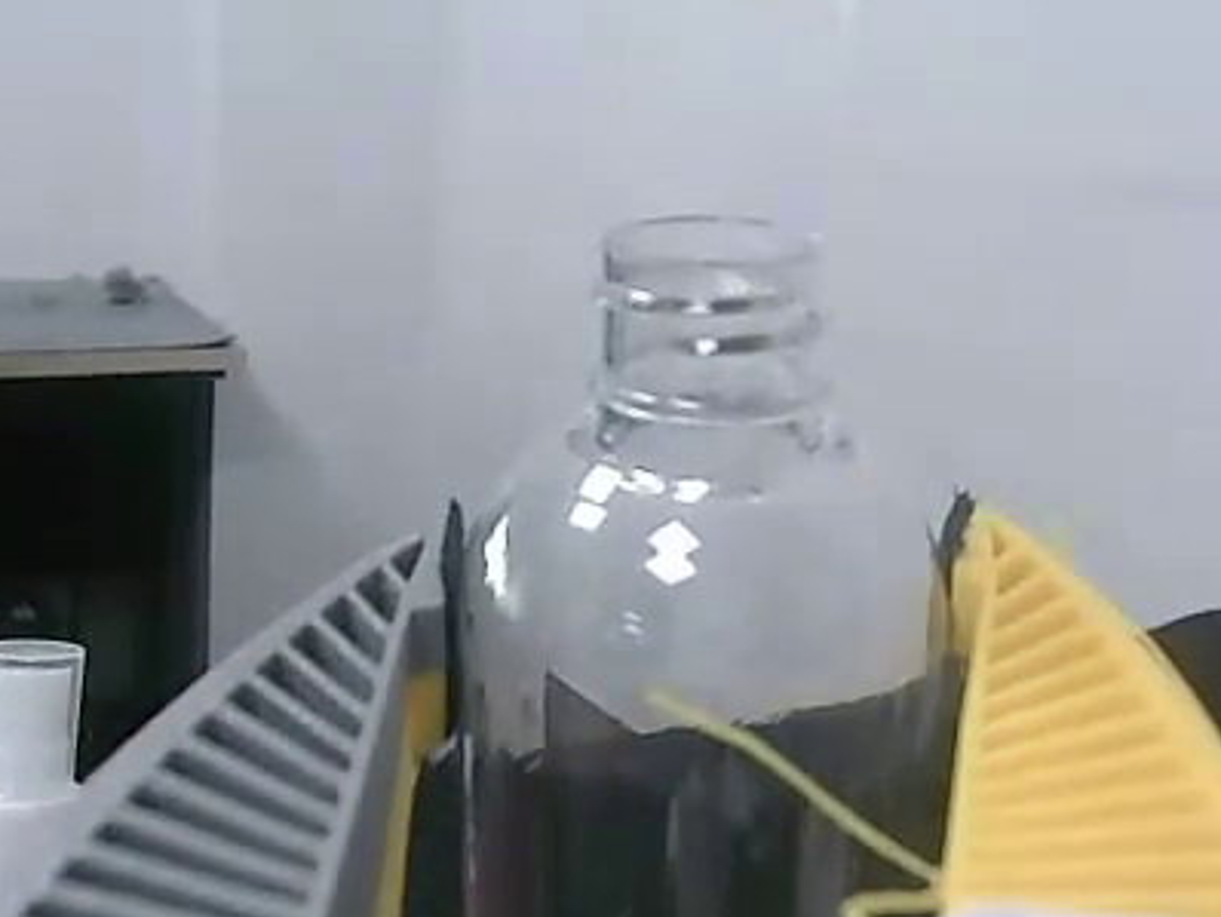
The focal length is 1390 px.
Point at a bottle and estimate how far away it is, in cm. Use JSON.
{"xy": [704, 547], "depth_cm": 11.3}
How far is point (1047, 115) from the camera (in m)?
0.831
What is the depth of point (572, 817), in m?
0.114
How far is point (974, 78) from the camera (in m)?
0.884
